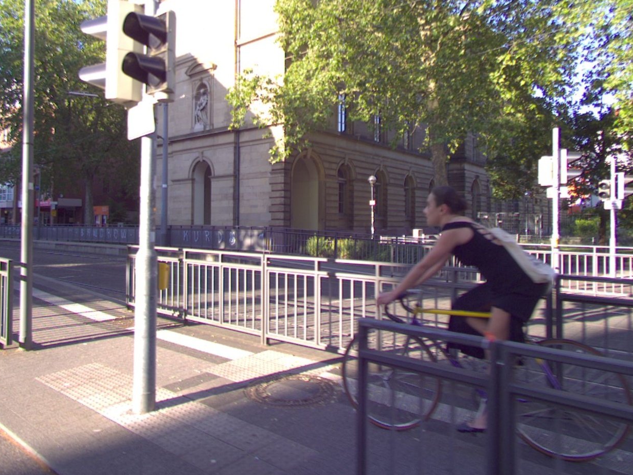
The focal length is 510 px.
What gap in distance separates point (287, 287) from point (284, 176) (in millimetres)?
14994

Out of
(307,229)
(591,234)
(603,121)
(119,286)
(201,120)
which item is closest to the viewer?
(119,286)

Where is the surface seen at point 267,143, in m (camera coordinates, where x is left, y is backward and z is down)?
(2.54, -25.83, -4.62)

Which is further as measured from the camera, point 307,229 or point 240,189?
point 240,189

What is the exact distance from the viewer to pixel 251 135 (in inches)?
1041

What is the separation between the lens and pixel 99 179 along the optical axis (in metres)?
45.9

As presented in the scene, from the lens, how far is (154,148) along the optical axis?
32235 mm

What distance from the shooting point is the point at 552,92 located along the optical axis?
65.6ft

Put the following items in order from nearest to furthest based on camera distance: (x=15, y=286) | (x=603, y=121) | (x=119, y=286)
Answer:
(x=15, y=286)
(x=119, y=286)
(x=603, y=121)

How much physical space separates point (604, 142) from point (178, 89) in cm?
2608

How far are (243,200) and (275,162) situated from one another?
9.86 ft

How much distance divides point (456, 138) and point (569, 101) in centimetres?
912

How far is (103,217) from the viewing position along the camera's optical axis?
164 ft

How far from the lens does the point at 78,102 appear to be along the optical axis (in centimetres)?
3523

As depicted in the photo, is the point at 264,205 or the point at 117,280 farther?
the point at 264,205

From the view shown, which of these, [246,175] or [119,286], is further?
[246,175]

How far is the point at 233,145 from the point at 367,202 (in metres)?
9.27

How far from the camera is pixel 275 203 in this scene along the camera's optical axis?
25.4 m

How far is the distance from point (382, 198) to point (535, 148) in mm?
9539

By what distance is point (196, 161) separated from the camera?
1144 inches

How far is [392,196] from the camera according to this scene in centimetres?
3418

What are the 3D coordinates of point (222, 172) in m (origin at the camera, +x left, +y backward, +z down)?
(5.16, -27.63, -3.45)

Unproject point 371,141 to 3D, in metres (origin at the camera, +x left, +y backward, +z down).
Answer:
(-3.30, -31.46, -5.70)
